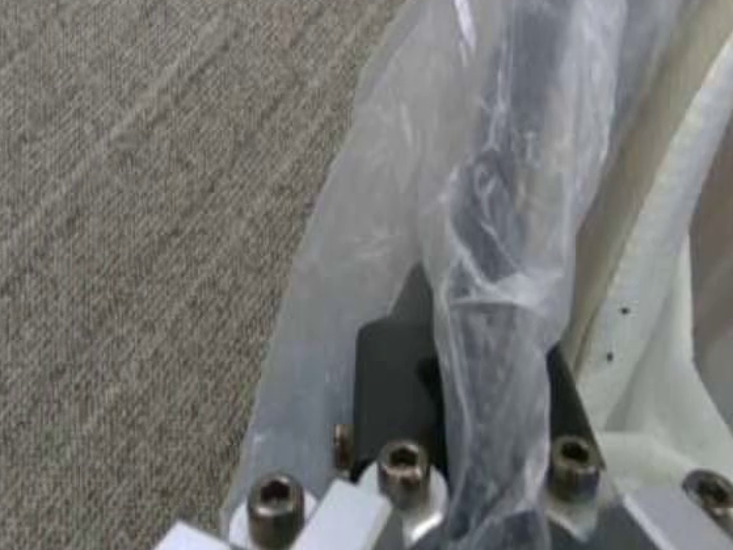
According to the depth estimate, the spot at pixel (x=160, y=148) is 492 mm from the camera.
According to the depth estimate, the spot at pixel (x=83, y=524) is 390 mm from the camera.
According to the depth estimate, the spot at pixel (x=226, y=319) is 452 mm from the camera.
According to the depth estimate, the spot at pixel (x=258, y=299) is 461 mm from the camera.
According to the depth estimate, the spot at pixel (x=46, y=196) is 464 mm from the camera.
